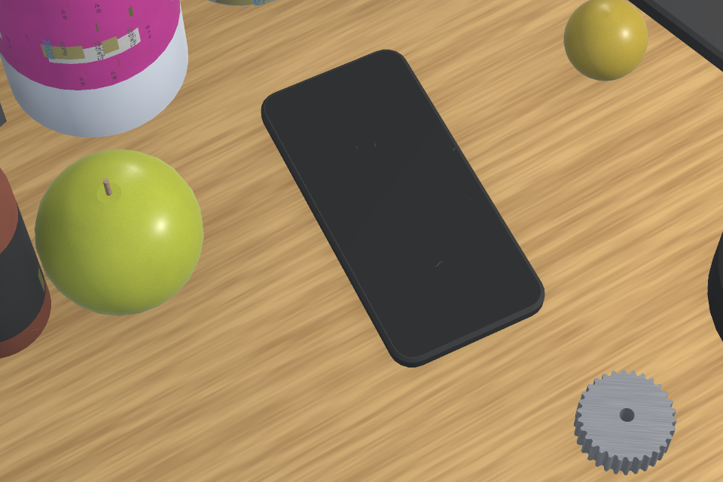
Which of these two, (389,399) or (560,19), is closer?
(389,399)

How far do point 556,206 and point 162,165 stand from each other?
0.184 metres

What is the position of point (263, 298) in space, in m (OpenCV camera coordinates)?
(-0.044, 0.026, 0.765)

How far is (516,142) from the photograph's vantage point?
2.638ft

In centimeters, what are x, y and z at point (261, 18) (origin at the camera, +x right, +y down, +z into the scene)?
(-4.9, -11.0, 84.0)

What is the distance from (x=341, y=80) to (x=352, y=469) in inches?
7.65

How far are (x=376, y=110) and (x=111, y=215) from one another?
0.506ft

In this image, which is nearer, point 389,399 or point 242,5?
point 389,399

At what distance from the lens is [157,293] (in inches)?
28.58

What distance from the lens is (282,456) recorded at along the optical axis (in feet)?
2.389

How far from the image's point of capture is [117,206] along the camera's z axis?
0.711m

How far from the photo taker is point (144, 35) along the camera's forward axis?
2.489 feet

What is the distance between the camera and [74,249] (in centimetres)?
71.2

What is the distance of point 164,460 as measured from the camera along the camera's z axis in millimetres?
728

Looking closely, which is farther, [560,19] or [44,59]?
[560,19]

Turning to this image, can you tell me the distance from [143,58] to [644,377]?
265 mm

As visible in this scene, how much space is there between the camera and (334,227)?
0.773 meters
